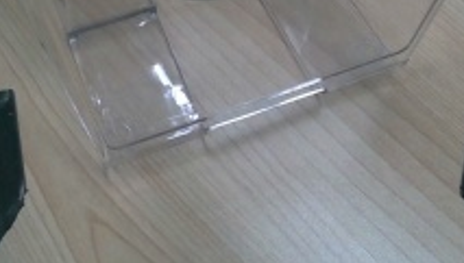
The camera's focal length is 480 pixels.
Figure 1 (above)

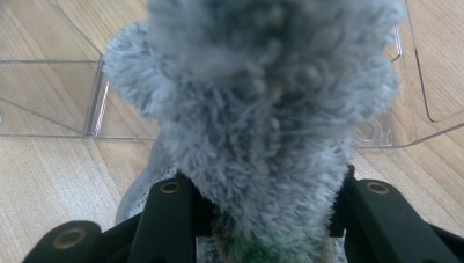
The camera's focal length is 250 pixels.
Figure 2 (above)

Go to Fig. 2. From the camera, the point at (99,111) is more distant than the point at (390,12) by 78 millimetres.
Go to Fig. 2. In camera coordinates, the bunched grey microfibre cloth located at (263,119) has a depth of 64 millimetres.
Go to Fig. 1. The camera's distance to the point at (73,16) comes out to 241 millimetres.
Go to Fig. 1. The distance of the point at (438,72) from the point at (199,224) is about 132 millimetres.
